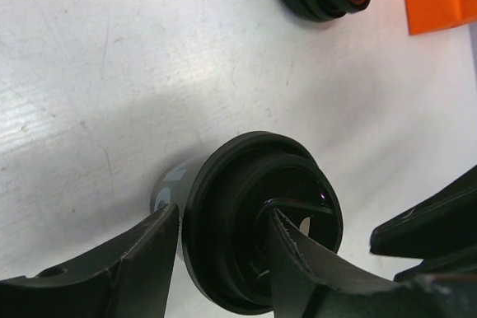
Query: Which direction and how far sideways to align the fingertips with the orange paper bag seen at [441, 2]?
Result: 23 cm right
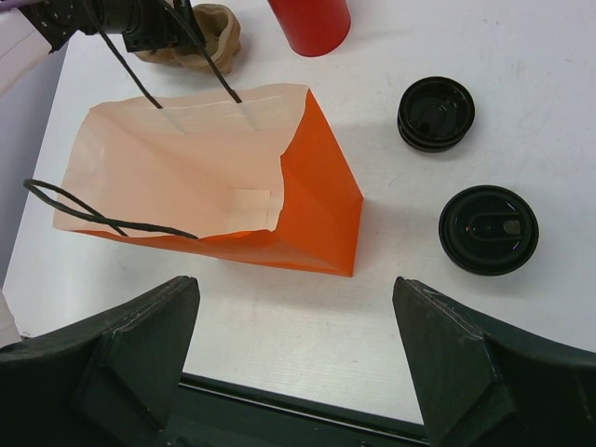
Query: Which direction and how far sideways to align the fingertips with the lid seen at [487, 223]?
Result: 18 cm right
